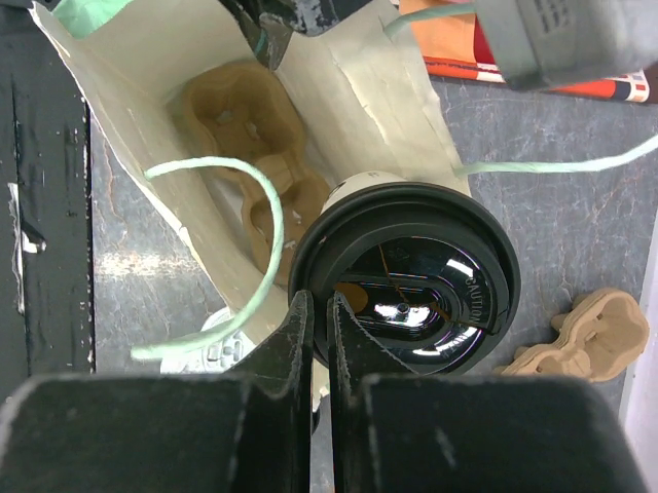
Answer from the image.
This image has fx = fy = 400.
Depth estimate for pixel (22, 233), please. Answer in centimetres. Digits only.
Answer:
39.3
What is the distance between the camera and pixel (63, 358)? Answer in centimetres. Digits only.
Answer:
42.1
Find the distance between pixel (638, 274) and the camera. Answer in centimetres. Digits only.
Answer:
55.6
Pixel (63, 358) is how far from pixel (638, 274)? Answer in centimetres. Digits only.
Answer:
73.2
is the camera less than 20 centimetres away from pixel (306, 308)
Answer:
yes
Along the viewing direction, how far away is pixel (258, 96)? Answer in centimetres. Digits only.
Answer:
39.3
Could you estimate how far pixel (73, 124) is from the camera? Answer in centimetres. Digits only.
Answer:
38.9
